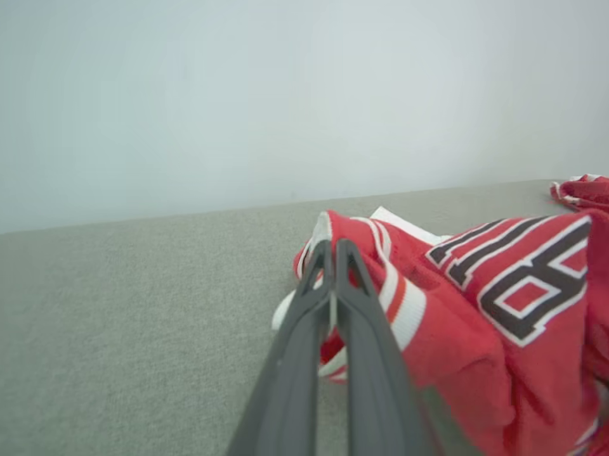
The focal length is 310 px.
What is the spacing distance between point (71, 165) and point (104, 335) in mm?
326

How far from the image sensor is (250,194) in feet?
1.72

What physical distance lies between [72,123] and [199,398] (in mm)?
400

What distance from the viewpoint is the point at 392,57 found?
47.3cm

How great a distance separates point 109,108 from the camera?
406 mm

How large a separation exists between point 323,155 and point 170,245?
0.31 m

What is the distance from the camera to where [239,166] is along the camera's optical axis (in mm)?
495

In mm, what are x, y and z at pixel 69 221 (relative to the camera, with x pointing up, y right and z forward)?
(9, -338, 462)

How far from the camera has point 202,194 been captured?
501 millimetres

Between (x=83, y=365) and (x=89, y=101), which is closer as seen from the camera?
(x=83, y=365)

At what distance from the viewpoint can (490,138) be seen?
0.61 meters

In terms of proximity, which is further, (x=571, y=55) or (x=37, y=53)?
(x=571, y=55)

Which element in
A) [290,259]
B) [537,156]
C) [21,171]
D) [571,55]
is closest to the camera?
[290,259]

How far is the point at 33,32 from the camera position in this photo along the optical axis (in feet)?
1.14

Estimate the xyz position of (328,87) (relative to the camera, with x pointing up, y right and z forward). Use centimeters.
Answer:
(21.7, 3.6, 47.1)

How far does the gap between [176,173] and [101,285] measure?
0.859 feet

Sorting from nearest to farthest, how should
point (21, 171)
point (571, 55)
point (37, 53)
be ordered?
point (37, 53), point (21, 171), point (571, 55)

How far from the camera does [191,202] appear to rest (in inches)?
19.77

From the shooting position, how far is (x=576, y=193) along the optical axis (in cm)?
38.6

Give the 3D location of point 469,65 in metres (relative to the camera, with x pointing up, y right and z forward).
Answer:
(0.289, 0.291, 0.517)

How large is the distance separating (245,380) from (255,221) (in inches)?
7.35

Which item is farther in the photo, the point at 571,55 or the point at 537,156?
the point at 537,156

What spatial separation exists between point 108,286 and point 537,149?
2.755 ft
